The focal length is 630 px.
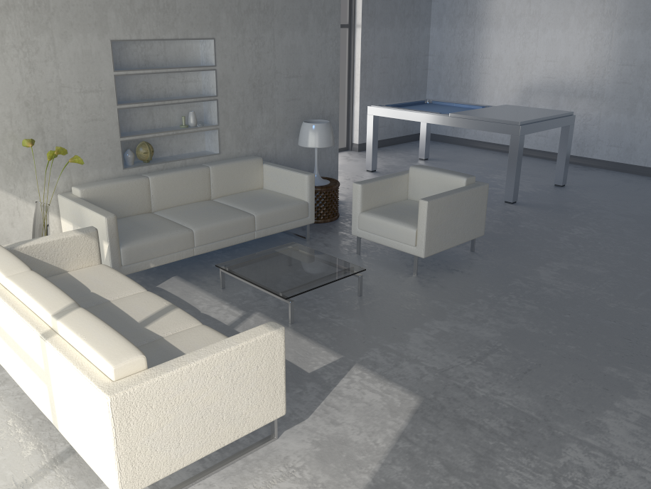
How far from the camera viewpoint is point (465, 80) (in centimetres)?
946

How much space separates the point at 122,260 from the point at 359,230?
1.87m

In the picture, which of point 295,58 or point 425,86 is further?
point 425,86

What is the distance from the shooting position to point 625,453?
9.31 ft

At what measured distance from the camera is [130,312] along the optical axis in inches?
128

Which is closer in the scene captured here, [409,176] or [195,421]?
[195,421]

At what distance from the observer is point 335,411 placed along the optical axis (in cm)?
310

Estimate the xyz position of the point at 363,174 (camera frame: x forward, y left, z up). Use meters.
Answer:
(7.88, -0.47, 0.87)

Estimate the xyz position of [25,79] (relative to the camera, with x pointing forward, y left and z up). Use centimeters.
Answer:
(433, 208, 114)

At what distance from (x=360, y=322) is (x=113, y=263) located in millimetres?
1711

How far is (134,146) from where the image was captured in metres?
5.26

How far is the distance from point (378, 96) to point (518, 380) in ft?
21.5

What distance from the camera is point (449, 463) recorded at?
2752 mm

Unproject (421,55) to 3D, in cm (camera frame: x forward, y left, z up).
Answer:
(971, -147, 290)

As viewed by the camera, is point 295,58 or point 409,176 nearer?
point 409,176

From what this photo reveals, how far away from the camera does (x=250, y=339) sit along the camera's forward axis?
256 cm

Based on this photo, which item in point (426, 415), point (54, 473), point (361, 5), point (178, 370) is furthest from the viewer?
point (361, 5)

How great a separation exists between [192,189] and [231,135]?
28.3 inches

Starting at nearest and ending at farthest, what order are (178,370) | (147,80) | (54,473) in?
(178,370), (54,473), (147,80)

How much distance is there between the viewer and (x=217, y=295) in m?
4.39

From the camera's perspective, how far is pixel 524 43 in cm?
867

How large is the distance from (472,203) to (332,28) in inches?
95.4

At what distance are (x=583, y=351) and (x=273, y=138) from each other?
345 cm
